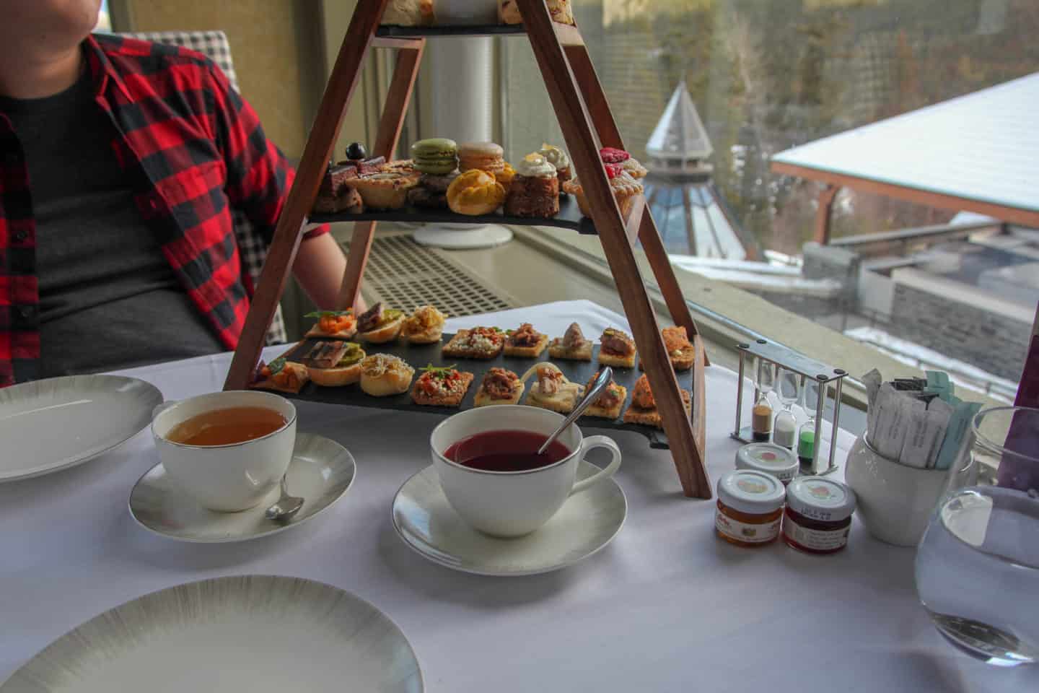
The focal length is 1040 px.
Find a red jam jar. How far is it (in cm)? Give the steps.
Position in the image: (818, 515)
Edges: (812, 553), (822, 477)
Size in the image = sqrt((822 - 812)^2 + (553 - 477)^2) = 77 px
True size: about 5.0 cm
Depth = focal length * true size / size in the image = 1040 * 5.0 / 77 = 67.5 cm
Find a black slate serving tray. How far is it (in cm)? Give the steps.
Position in the image: (478, 372)
Edges: (285, 354), (690, 390)
Size in the image = sqrt((690 - 285)^2 + (390 - 354)^2) = 407 px
True size: about 35.2 cm
Depth = focal length * true size / size in the image = 1040 * 35.2 / 407 = 89.9 cm
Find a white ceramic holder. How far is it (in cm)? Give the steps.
Position in the image: (895, 494)
Edges: (845, 465), (930, 515)
Size in the image = sqrt((930 - 845)^2 + (515 - 465)^2) = 99 px
True size: about 6.4 cm
Depth = focal length * true size / size in the image = 1040 * 6.4 / 99 = 67.2 cm
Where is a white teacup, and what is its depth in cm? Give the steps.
Position in the image: (514, 487)
Edges: (437, 473), (618, 466)
Size in the image = sqrt((618 - 437)^2 + (473 - 466)^2) = 181 px
True size: about 11.6 cm
Depth = focal length * true size / size in the image = 1040 * 11.6 / 181 = 66.7 cm
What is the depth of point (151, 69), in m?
1.244
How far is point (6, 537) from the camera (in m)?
0.717
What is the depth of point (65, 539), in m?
0.714
